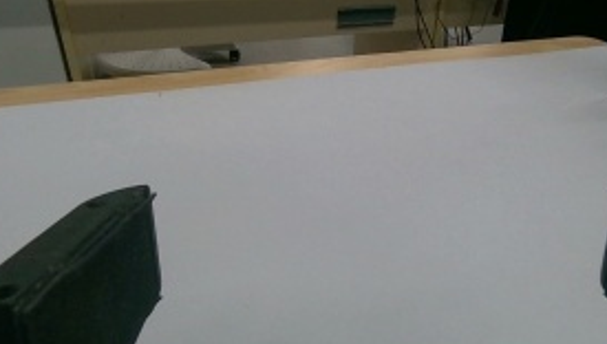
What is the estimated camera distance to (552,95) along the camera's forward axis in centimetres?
41.7

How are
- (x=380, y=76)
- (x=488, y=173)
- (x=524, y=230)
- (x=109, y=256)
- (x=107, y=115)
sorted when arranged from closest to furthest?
(x=109, y=256)
(x=524, y=230)
(x=488, y=173)
(x=107, y=115)
(x=380, y=76)

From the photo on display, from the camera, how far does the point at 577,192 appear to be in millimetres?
285

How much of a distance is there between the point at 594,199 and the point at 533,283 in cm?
9.8

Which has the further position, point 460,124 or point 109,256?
point 460,124

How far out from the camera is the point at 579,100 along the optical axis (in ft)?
1.35

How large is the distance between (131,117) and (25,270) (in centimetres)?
31.1

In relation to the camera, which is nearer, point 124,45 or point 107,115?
point 107,115

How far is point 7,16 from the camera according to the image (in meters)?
1.23

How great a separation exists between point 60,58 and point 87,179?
1.20m

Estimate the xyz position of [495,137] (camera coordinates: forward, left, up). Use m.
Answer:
(0.345, -0.142, 0.025)

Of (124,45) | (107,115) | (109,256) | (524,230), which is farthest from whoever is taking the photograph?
(124,45)

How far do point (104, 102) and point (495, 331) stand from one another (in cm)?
32.2

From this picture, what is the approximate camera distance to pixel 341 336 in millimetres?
193

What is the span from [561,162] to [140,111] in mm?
306

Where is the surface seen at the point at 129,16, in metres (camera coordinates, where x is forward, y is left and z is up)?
(1.345, 0.478, 0.429)

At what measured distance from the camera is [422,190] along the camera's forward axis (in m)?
0.28

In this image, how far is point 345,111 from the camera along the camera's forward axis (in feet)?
1.24

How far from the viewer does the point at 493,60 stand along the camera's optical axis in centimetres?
49.6

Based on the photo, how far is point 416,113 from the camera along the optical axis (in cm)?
37.9

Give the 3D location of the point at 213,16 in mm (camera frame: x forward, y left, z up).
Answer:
(1417, 262, 455)

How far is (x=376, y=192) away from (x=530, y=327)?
113mm

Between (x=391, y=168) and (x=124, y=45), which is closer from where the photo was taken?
(x=391, y=168)
